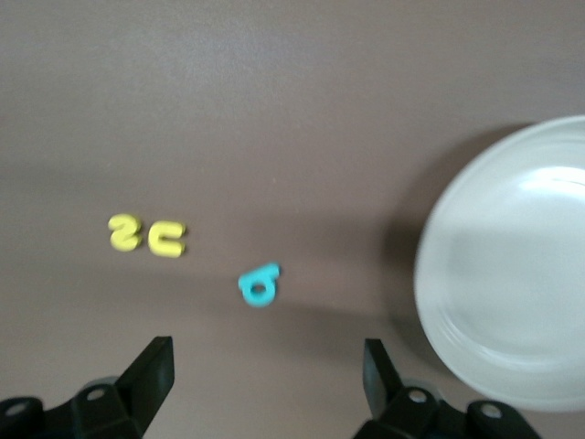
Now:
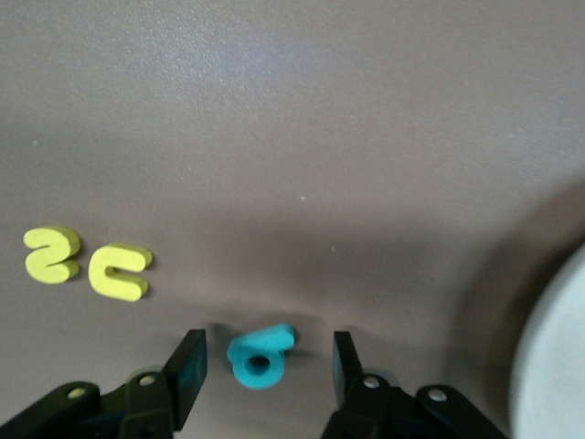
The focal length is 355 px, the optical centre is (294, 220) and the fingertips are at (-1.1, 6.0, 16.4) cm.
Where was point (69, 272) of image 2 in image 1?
[136, 242]
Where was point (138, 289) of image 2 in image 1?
[179, 249]
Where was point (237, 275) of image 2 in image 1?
[239, 234]
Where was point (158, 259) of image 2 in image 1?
[189, 229]
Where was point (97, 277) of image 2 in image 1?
[153, 243]
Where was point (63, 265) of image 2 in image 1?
[132, 238]
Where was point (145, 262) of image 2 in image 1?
[182, 231]
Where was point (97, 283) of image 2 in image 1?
[153, 248]
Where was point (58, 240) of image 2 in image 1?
[128, 222]
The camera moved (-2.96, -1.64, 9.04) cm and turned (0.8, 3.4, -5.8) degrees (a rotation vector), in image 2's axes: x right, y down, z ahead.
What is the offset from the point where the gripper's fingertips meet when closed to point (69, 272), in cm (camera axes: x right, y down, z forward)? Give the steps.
Same point in image 1: (136, 242)
Lens distortion: small
With the camera's turn undone = (136, 242) rotated by (-0.8, -3.4, 5.8) degrees = (108, 230)
Parallax in y = 230 - 272 = -42 px
Pixels from centre = 230 - 220 = 10 px
Depth = (focal length × move down - pixels from centre × move ahead) / parallax = (355 × (-1.64) - 10 × 9.04) / (-42) = (-582.2 - 90.4) / (-42) = -672.6 / (-42) = 16.0 cm
Right of the camera ≈ -10.3 cm
Down from the camera ≈ 2.3 cm
Offset = (right, down, depth) - fingertips = (-10.3, 2.3, 16.0) - (-1.1, 6.0, 16.4) = (-9.2, -3.7, -0.4) cm
Between the fingers? no
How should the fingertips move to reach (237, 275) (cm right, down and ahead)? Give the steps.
Same point in image 1: (239, 234)
Lens distortion: small
With the camera's turn undone = (239, 234) rotated by (-0.8, -3.4, 5.8) degrees = (216, 232)
Parallax in y = 232 - 275 = -43 px
Pixels from centre = 232 - 220 = 12 px
Depth = (focal length × move down - pixels from centre × move ahead) / parallax = (355 × (-1.64) - 12 × 9.04) / (-43) = (-582.2 - 108.48) / (-43) = -690.68 / (-43) = 16.1 cm
Right of the camera = (x - centre x) × depth / focal length = (237 - 294) × 16.1 / 355 = -2.6 cm
Down from the camera = (y - centre y) × depth / focal length = (275 - 220) × 16.1 / 355 = 2.5 cm
Offset = (right, down, depth) - fingertips = (-2.6, 2.5, 16.1) - (-1.1, 6.0, 16.4) = (-1.5, -3.5, -0.3) cm
Between the fingers? no
